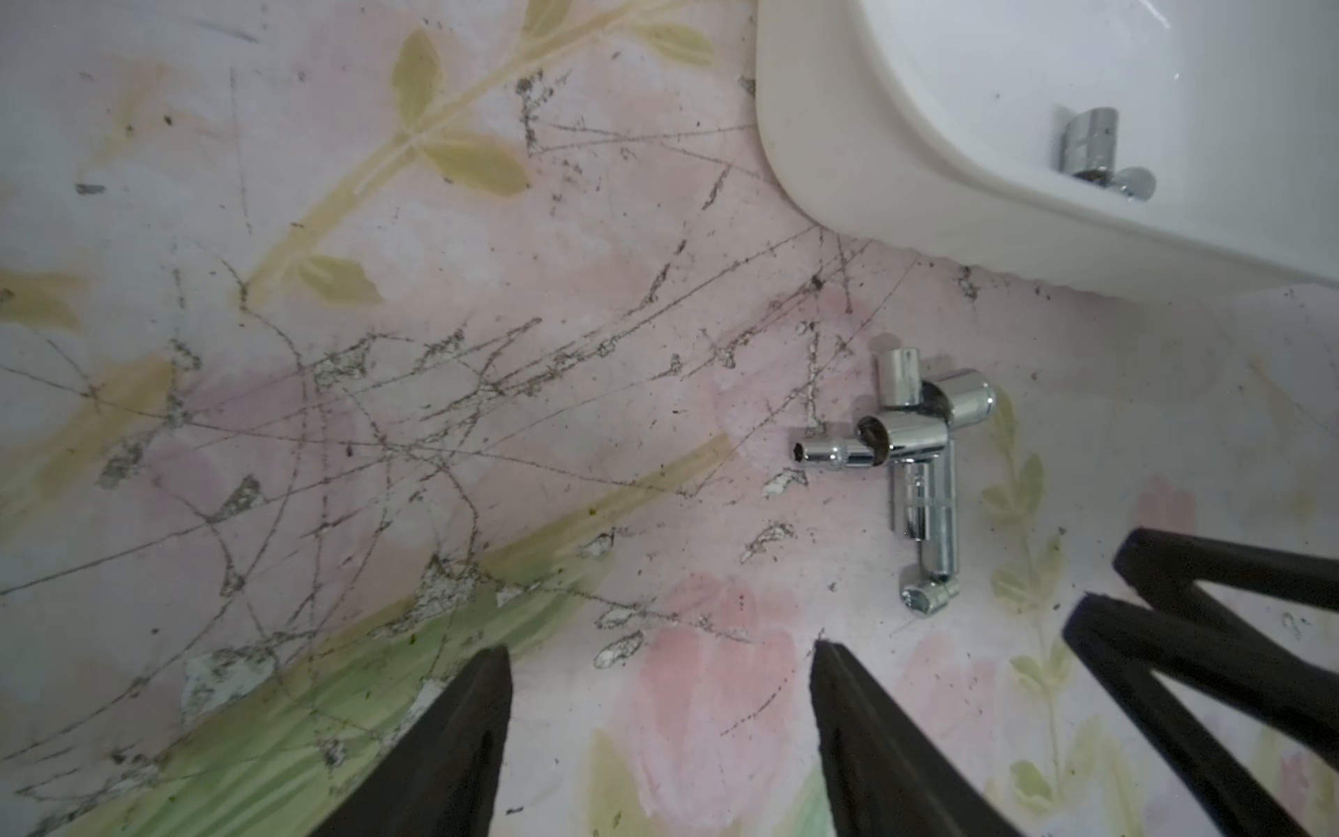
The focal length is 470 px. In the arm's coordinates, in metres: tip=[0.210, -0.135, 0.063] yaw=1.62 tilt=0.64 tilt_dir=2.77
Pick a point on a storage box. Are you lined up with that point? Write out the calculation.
Storage box: pixel (870, 183)
Where the gripper would land, going straight down: (616, 605)
Offset right in the picture: about 0.061 m
Offset up in the picture: about 0.111 m
Picture right, in the arm's axes = (cos(yaw), sin(yaw)) = (cos(1.62), sin(1.62)) = (-0.049, 0.999)
Picture up, in the arm's axes = (-sin(yaw), cos(yaw)) = (-0.999, -0.049)
Move = offset right * picture right + offset up * picture up = 0.061 * (-0.049, 0.999) + 0.111 * (-0.999, -0.049) = (-0.114, 0.056) m
Target = tip + move = (0.210, -0.135) + (-0.114, 0.056) = (0.096, -0.079) m
Length of the move = sqrt((-0.114)^2 + 0.056^2) = 0.127 m
Lined up (within 0.02 m)? 0.127 >= 0.02, so no
